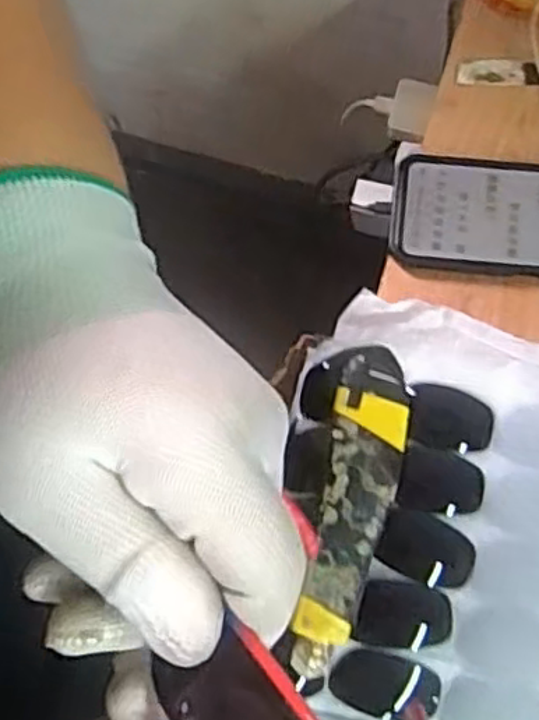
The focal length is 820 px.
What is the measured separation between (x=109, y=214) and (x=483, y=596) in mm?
289

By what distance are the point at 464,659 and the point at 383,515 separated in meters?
0.085

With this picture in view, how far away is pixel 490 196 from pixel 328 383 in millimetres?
200

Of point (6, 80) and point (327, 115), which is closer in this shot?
point (6, 80)

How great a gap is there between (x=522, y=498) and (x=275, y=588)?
0.864ft

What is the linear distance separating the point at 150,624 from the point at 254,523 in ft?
0.117

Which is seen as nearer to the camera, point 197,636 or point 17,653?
point 197,636

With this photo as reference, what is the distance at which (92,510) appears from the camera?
204 mm

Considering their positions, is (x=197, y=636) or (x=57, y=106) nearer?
(x=197, y=636)

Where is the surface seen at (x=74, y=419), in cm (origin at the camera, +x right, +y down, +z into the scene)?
(-4.7, 1.4, 20.0)

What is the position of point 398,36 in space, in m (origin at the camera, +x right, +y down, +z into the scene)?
(0.132, -0.331, 0.831)

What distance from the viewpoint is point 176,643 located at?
0.201 m

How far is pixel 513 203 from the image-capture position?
22.13 inches

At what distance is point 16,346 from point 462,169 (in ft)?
1.423

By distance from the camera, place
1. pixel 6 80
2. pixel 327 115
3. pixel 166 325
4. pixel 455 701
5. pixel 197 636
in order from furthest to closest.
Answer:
pixel 327 115 → pixel 455 701 → pixel 6 80 → pixel 166 325 → pixel 197 636

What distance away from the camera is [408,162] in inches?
22.73

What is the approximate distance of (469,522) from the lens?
42.8cm

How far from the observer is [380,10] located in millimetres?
814

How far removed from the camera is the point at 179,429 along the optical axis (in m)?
0.201

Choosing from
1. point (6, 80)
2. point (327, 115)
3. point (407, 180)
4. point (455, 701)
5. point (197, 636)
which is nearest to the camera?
point (197, 636)

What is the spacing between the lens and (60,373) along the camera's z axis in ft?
0.668

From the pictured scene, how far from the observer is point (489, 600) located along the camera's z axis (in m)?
0.423

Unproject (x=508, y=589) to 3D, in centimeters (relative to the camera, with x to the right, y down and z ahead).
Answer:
(12.5, 11.9, 42.4)
